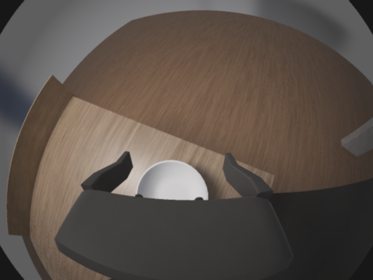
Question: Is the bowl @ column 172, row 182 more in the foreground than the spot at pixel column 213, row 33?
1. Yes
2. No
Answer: 1. Yes

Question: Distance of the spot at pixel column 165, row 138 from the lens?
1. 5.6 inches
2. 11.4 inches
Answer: 2. 11.4 inches

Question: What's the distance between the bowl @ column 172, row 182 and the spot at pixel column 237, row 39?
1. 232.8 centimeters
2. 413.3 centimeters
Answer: 1. 232.8 centimeters

